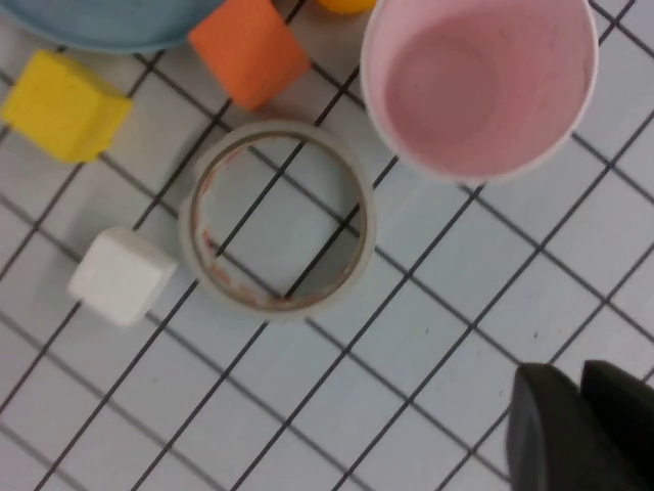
How far does the camera sit from the tape roll at (277, 220)? approx. 31.1 cm
Please compute the straight-line distance between the white block at (121, 276) and the point at (566, 194). approx. 21.7 cm
Distance, the yellow block at (62, 101) to the orange block at (249, 46)? approx. 8.8 cm
What's the depth to the orange block at (249, 46)? approx. 27.4 cm
Camera-to-point at (404, 176) range? approx. 30.7 cm
Is the point at (222, 259) less than 20 cm away from where the picture was taken? no
What distance is the point at (291, 132) from the camera at? approx. 29.3 cm
